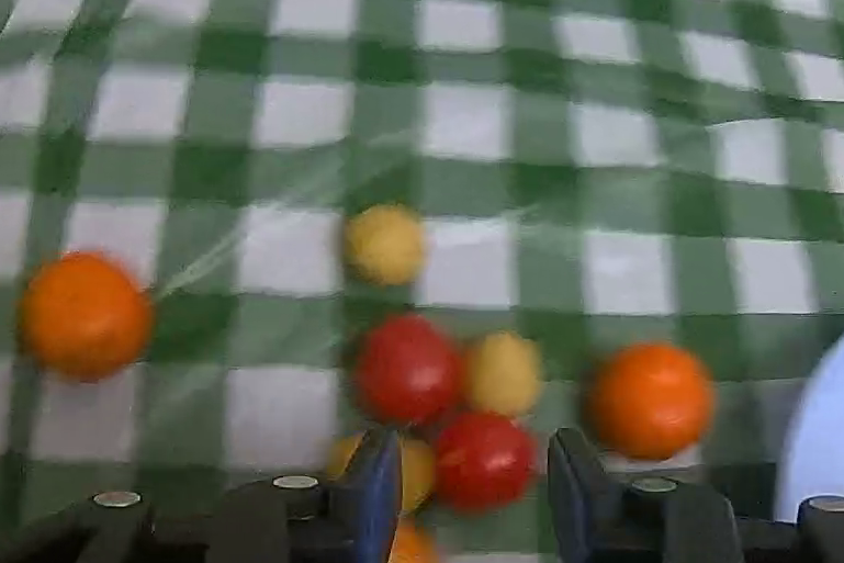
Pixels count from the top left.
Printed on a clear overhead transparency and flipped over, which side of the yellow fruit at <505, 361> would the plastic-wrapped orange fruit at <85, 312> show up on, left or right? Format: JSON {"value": "right"}
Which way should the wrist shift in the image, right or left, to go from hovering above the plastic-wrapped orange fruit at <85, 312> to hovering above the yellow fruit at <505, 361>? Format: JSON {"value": "right"}
